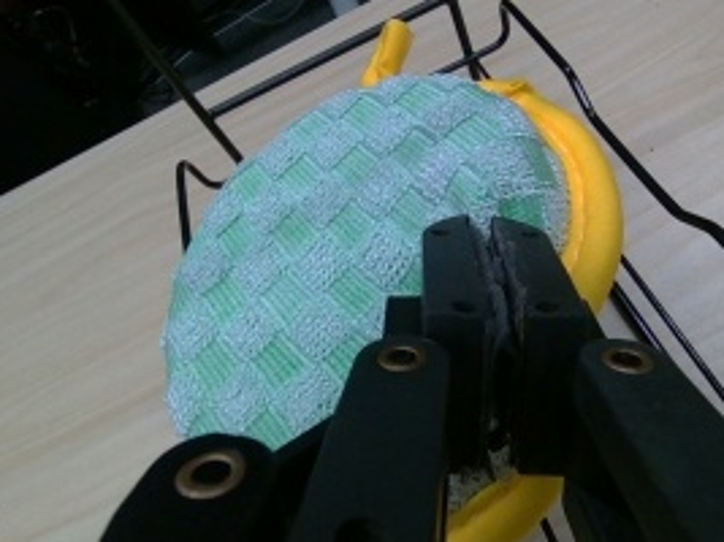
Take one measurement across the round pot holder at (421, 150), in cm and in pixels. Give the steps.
True size: about 10.9 cm
Edge pixels: (171, 305), (581, 126)
Size in the image = sqrt((581 - 171)^2 + (305 - 126)^2) = 447 px
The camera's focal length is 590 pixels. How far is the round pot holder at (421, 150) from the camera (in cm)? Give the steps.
Distance from the camera = focal length * true size / size in the image = 590 * 10.9 / 447 = 14.4 cm
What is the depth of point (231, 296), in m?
0.13
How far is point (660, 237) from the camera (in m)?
0.21
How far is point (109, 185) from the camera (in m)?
0.34
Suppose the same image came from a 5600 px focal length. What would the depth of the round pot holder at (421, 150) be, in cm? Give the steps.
Distance from the camera = focal length * true size / size in the image = 5600 * 10.9 / 447 = 136.6 cm
